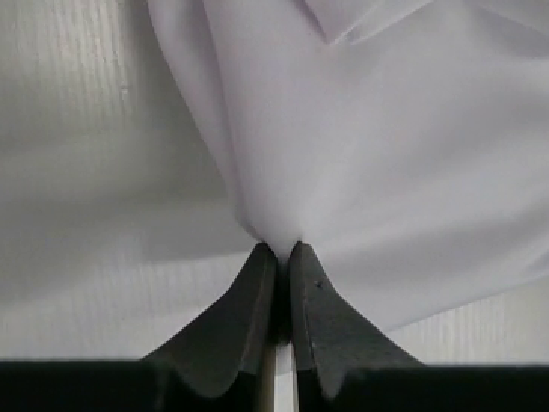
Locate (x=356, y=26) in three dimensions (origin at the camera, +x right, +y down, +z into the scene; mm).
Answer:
(20, -43, 141)

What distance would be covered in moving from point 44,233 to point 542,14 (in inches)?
5.87

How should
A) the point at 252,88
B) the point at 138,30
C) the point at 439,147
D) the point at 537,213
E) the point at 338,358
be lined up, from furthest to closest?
the point at 537,213, the point at 439,147, the point at 138,30, the point at 252,88, the point at 338,358

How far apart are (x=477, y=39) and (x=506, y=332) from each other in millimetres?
149

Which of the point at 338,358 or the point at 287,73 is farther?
the point at 287,73

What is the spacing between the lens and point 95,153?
164 millimetres

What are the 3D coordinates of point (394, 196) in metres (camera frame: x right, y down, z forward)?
(0.036, -0.003, 0.175)

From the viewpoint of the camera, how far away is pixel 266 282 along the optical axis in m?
0.113

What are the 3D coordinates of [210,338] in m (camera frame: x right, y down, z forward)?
(-0.009, 0.019, 0.086)

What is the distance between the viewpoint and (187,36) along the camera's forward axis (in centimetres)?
14.4

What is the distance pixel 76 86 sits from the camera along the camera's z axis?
0.514ft

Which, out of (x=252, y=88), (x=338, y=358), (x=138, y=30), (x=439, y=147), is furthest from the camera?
(x=439, y=147)

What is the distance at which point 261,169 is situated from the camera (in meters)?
0.139

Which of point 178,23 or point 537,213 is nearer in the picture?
point 178,23

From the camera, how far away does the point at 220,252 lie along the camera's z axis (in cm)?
19.0

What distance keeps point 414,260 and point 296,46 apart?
0.082 metres

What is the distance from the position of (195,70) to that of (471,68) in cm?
8.8

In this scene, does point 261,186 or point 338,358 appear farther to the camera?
point 261,186

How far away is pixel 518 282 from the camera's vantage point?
8.40 inches

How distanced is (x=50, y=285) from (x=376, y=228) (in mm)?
95

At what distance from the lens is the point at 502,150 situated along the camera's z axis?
0.193 meters

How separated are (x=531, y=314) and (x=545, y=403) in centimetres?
26.8

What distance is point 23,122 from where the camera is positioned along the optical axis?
0.504 ft
